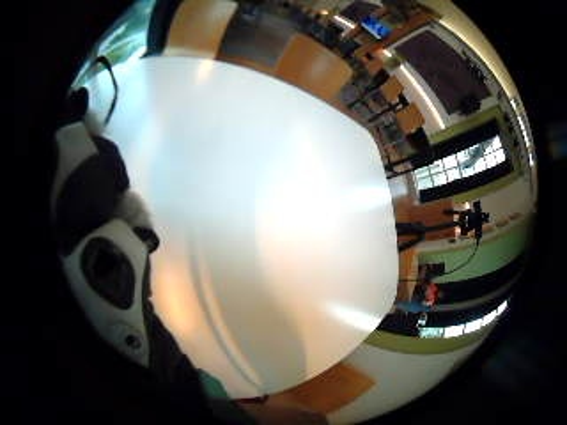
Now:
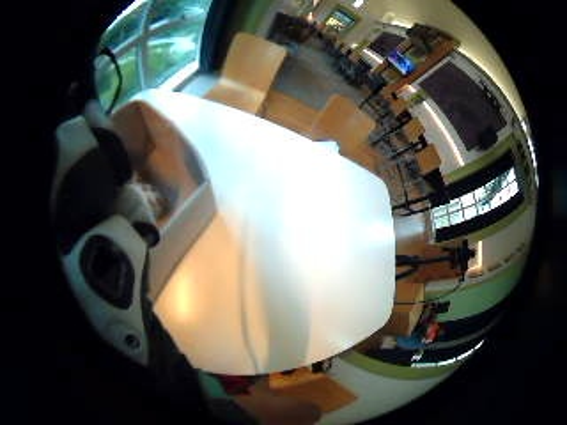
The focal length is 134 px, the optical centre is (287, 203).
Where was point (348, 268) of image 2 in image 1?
[342, 252]
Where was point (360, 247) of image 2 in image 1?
[356, 216]
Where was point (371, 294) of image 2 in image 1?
[375, 278]
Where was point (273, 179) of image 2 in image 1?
[189, 122]
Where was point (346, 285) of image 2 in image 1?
[343, 279]
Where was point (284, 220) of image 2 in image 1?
[209, 189]
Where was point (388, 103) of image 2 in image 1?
[363, 64]
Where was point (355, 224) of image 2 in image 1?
[344, 182]
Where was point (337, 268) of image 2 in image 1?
[326, 257]
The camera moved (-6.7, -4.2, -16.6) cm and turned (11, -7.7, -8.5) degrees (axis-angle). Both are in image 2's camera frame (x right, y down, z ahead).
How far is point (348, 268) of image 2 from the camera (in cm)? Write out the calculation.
Match in image 1: (342, 252)
Lens distortion: too large to triangulate
Depth by eye ≈ 37.4 cm
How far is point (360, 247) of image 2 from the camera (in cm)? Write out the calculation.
Match in image 1: (356, 216)
Lens distortion: too large to triangulate
Depth by eye ≈ 42.2 cm
